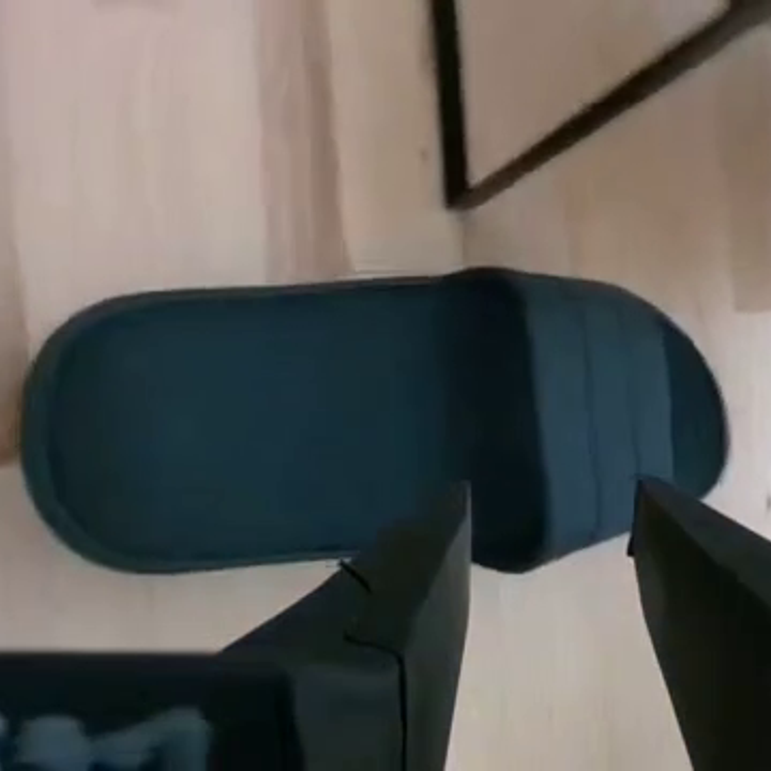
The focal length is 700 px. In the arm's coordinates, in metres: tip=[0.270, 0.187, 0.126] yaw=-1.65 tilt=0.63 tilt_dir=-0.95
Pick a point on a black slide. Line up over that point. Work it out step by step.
Black slide: at (258, 418)
Where the gripper would land: (341, 463)
Error right in the image: about -0.024 m
Error up in the image: about 0.012 m
Image right, in the arm's axes = (cos(yaw), sin(yaw)) = (cos(-1.65), sin(-1.65)) = (-0.079, -0.997)
Image up, in the arm's axes = (-sin(yaw), cos(yaw)) = (0.997, -0.079)
Move = error right * image right + error up * image up = -0.024 * (-0.079, -0.997) + 0.012 * (0.997, -0.079) = (0.014, 0.023) m
Goal = tip + move = (0.270, 0.187) + (0.014, 0.023) = (0.284, 0.210) m
Distance to move = sqrt(0.014^2 + 0.023^2) = 0.027 m
Lined up to begin with (within 0.02 m)? 0.027 >= 0.02, so no
